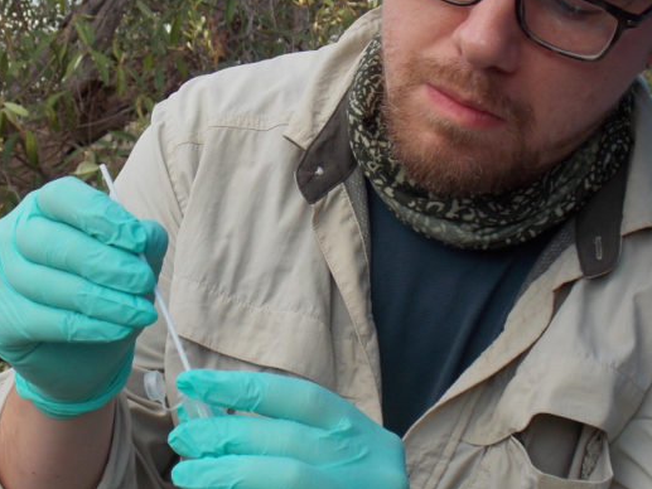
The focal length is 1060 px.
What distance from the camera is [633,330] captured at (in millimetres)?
1510

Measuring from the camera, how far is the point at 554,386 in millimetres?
1478

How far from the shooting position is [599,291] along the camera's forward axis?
1560mm

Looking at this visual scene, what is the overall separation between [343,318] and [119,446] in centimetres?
38

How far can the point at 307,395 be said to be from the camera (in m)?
1.17

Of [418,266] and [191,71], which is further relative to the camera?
[191,71]

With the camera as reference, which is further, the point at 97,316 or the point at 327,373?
the point at 327,373

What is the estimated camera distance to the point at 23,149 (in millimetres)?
3214

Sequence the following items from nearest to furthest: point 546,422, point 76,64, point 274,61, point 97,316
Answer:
1. point 97,316
2. point 546,422
3. point 274,61
4. point 76,64

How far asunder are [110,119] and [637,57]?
7.15 ft

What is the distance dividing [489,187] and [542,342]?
0.24 metres

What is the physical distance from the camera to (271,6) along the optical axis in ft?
10.0

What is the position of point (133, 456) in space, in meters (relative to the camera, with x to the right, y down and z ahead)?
(-0.28, 0.31, 1.51)

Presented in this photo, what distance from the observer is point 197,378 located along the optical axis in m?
1.15

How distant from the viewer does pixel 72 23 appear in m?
3.03

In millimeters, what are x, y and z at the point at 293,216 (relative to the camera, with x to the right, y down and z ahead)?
(-50, -43, 1627)

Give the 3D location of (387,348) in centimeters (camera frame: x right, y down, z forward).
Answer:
(10, 16, 163)

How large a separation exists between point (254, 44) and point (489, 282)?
70.3 inches

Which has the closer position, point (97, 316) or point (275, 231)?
point (97, 316)

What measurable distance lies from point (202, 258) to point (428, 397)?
40cm

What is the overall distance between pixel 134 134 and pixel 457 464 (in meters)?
1.72

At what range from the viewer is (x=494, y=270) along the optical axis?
165 centimetres

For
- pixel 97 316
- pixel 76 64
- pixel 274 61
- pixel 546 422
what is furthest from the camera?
pixel 76 64
